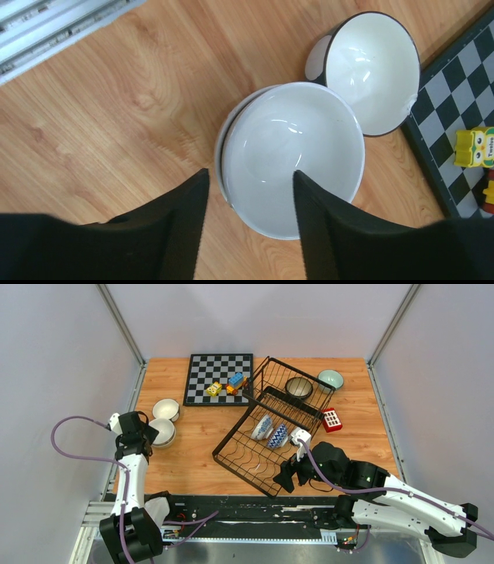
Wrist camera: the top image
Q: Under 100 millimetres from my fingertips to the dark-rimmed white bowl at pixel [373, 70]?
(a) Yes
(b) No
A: b
